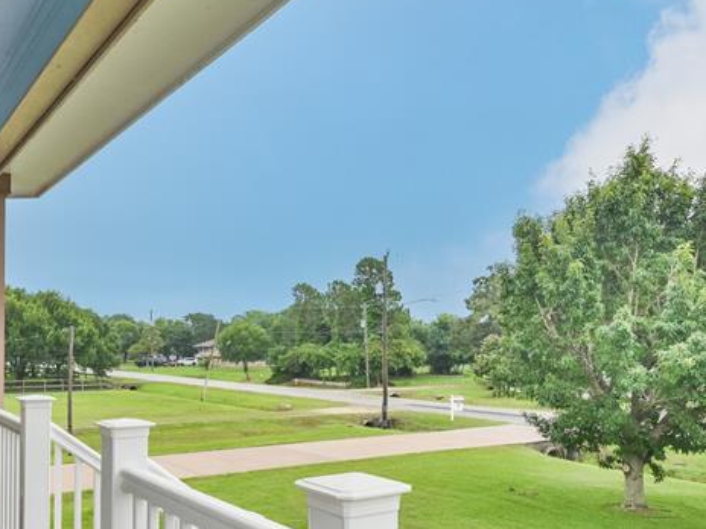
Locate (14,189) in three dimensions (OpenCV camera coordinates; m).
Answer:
(-2.16, -0.47, 4.20)

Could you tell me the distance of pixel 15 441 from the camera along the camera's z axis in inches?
122

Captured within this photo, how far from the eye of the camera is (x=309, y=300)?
7858 millimetres

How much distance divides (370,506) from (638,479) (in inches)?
181

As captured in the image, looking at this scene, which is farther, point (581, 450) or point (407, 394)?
point (407, 394)

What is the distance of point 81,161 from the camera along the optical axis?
372cm

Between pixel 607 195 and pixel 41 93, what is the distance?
408 cm

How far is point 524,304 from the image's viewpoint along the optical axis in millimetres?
5154

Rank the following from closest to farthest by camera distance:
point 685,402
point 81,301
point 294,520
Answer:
point 685,402, point 294,520, point 81,301

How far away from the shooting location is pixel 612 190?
5.42m

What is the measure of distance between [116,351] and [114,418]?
5443mm

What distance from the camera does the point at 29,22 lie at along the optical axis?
262cm

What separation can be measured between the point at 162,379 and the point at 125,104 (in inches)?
209

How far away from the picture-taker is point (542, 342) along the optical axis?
5.00 metres

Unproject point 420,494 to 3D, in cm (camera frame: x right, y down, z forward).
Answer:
(51, 179, 518)

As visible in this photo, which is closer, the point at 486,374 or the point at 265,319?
the point at 486,374

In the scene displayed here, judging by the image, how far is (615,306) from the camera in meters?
4.70

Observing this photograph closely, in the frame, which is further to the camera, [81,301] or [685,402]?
[81,301]

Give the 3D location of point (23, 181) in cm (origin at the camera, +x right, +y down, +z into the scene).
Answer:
(-204, -50, 410)

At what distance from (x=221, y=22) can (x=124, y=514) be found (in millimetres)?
1553

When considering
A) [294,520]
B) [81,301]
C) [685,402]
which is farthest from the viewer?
[81,301]

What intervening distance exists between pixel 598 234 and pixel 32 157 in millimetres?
3799

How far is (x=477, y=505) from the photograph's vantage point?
16.2ft
